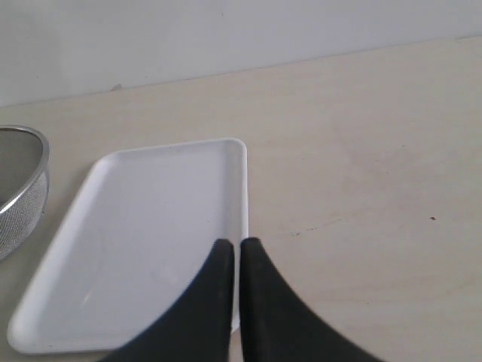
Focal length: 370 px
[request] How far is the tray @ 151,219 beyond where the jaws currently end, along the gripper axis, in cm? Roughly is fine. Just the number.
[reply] 26
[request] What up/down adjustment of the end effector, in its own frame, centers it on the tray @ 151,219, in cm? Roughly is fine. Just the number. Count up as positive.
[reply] -12
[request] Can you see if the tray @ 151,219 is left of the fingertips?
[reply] yes
